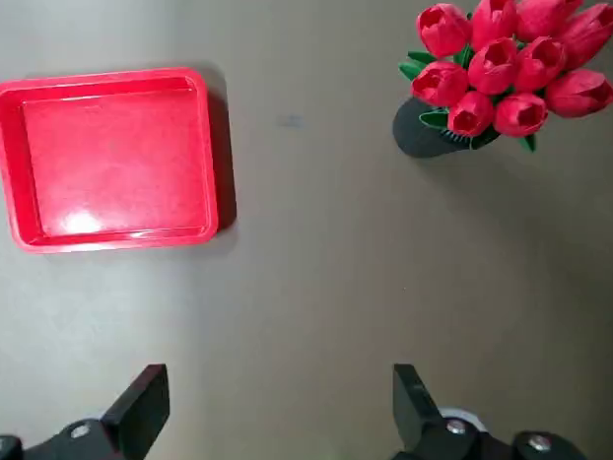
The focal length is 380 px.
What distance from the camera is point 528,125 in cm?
27.6

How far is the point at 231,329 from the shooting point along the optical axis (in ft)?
2.09

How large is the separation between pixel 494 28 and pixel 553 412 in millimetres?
653

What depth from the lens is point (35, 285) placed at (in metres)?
0.64

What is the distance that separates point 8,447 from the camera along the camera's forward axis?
3.56 inches

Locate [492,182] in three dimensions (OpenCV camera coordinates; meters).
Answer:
(0.292, -0.074, 0.599)

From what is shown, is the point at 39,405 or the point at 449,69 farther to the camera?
the point at 39,405

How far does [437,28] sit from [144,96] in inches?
18.72

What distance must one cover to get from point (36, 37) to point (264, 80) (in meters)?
0.36

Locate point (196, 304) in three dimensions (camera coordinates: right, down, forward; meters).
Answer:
(-0.184, 0.125, 0.634)

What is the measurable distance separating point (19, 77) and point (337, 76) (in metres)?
0.50

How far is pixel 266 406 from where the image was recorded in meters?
0.66

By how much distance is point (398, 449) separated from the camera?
660 millimetres

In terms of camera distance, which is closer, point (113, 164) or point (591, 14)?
point (591, 14)

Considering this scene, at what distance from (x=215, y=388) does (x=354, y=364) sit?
0.796 feet

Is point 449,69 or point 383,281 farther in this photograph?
point 383,281

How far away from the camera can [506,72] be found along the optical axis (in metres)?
0.27

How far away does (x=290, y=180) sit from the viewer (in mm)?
606

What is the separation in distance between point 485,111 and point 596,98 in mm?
72

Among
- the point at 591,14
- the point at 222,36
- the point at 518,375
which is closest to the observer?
the point at 591,14

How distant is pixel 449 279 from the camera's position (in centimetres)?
62.0

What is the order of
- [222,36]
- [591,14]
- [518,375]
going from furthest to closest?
1. [518,375]
2. [222,36]
3. [591,14]

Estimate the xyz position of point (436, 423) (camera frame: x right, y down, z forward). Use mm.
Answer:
(34, 51, 99)
